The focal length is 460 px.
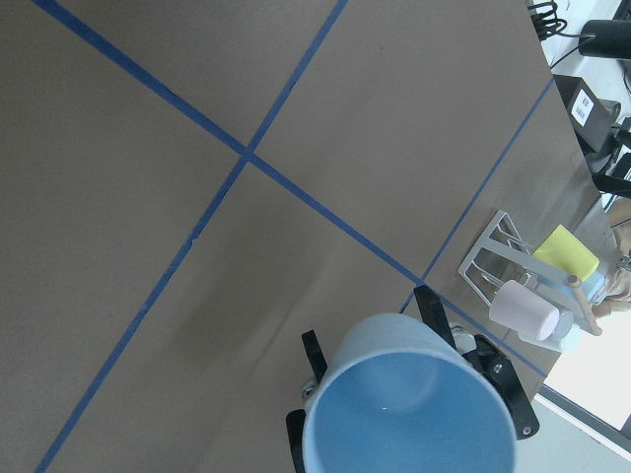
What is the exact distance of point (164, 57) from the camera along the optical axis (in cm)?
38.4

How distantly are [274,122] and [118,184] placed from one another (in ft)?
0.536

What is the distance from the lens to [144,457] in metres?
0.527

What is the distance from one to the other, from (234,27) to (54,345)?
33.1cm

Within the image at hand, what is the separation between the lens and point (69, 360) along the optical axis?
0.431 metres

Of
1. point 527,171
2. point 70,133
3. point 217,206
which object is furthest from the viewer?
point 527,171

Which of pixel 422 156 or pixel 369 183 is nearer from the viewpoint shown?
pixel 369 183

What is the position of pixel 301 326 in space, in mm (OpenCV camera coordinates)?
(-20, 115, 605)

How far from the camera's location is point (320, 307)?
2.018 ft

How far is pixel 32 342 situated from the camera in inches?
15.93

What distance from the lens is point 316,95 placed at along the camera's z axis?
0.487m

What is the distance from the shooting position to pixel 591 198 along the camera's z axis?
1.010m

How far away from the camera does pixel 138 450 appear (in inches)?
20.43

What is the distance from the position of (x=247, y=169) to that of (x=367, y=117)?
0.164 metres

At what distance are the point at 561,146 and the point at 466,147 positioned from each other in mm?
287

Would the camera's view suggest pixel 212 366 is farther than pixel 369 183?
No

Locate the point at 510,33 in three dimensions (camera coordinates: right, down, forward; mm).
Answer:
(271, -287, 638)

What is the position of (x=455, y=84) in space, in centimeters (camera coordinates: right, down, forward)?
(18.6, -20.6, 61.0)

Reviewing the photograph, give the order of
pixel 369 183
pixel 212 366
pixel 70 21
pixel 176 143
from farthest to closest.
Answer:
1. pixel 369 183
2. pixel 212 366
3. pixel 176 143
4. pixel 70 21

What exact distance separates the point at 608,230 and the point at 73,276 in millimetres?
1207

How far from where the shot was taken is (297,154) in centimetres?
50.0

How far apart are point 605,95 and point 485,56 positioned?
0.660m

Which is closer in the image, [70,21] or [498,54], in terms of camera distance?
[70,21]
